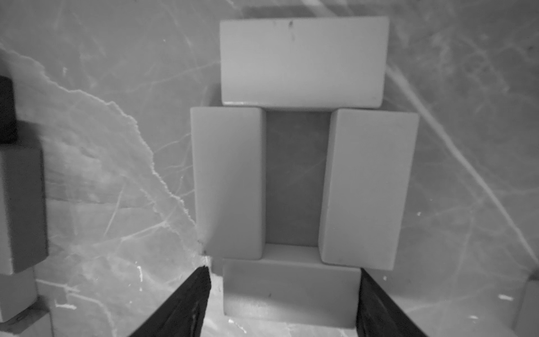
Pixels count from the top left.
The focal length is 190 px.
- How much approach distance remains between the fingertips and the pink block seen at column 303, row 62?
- 0.015 m
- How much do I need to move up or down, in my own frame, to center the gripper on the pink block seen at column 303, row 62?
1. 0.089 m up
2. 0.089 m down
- 1
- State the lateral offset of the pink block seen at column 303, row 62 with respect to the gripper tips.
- 0.010 m to the right
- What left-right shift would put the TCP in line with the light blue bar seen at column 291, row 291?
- 0.007 m to the right
